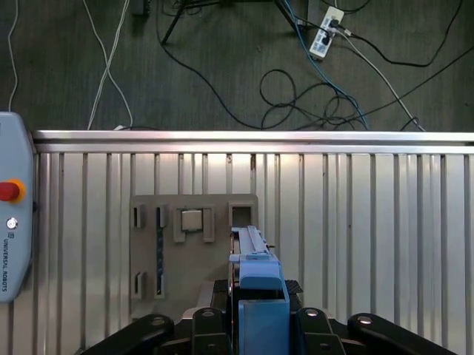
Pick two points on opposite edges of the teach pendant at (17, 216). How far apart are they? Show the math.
Actual span ≈ 28.4 cm
Edge pixels: (17, 114), (17, 295)
Span in the image = 295 - 114 = 181 px
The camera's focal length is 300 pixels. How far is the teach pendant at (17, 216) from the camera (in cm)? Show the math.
Distance from the camera = focal length · actual span / span in the image = 300 · 28.4 / 181 = 47.1 cm
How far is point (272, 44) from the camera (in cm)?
134.4
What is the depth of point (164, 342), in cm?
10.0
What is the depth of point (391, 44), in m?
1.360
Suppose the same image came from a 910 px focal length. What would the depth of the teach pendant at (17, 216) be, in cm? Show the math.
Distance from the camera = focal length · actual span / span in the image = 910 · 28.4 / 181 = 142.8 cm
